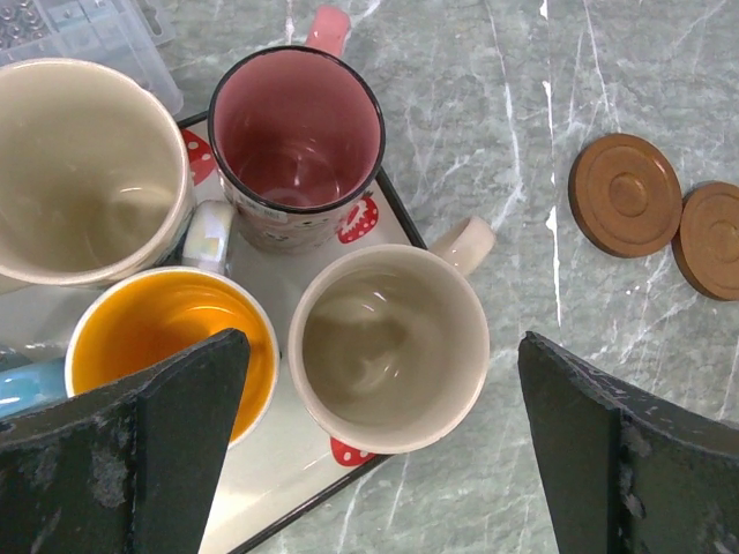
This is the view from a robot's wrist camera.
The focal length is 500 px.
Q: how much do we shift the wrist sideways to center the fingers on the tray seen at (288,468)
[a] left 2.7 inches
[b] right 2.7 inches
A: [a]
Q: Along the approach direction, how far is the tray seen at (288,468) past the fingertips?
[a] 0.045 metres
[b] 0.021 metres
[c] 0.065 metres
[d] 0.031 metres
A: [d]
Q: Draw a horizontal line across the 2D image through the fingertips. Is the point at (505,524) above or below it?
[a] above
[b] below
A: [b]
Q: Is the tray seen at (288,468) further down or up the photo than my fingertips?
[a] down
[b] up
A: [a]
